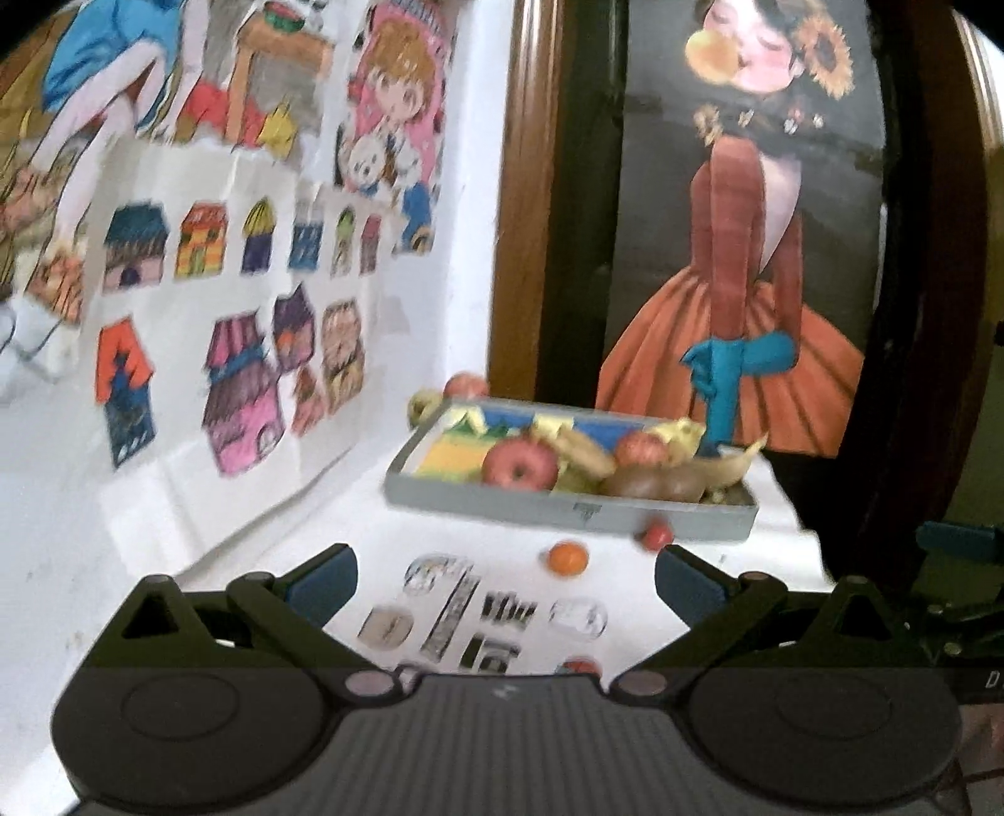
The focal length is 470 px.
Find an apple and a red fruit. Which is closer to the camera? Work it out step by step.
Apple: pixel (462, 386), depth: about 66.9 cm
Red fruit: pixel (518, 463), depth: about 41.1 cm
Depths: 41.1 < 66.9
Closer to the camera: red fruit
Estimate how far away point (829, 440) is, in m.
0.872
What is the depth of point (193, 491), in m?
0.254
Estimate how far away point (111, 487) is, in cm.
19.2
